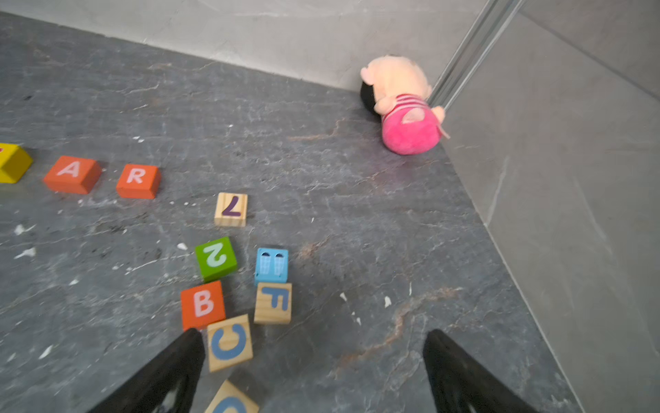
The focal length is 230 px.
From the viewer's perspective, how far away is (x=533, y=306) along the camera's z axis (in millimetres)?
308

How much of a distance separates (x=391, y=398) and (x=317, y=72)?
0.495m

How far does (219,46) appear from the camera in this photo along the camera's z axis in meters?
0.424

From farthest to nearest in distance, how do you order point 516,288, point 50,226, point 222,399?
1. point 516,288
2. point 50,226
3. point 222,399

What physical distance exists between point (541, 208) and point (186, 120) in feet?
1.665

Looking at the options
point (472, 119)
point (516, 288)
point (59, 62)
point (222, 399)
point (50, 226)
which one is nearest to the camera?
point (222, 399)

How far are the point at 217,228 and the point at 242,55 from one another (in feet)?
1.151

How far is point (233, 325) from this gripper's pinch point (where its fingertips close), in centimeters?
11.4

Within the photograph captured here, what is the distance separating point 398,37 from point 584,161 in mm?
341

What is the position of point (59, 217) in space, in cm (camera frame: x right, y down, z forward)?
(-23.4, 0.9, 20.9)

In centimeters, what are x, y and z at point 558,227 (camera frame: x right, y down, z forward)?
(31.8, 2.6, 30.5)

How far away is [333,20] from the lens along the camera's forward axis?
16.19 inches

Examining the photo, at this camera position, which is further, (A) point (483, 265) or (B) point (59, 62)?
(B) point (59, 62)

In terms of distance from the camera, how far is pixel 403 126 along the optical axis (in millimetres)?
340

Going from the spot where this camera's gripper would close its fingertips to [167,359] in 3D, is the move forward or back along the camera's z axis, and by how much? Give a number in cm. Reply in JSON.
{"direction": "back", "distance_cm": 2.0}

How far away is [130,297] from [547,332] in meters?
0.455

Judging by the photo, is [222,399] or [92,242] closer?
[222,399]

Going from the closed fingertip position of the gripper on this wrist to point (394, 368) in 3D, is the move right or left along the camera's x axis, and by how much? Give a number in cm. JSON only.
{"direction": "right", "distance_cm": 6.7}

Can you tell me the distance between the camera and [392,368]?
0.205 meters

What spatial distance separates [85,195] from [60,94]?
0.534 ft

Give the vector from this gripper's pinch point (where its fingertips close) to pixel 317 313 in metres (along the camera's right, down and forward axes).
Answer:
(-0.001, 0.042, 0.119)

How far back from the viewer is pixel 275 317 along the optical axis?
19.1 cm

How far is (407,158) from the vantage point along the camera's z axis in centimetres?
38.1

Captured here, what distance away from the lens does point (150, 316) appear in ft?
0.604

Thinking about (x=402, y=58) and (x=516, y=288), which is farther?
(x=402, y=58)

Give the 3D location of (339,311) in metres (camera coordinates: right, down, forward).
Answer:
(0.020, 0.093, 0.220)

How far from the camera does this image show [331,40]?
1.422 feet
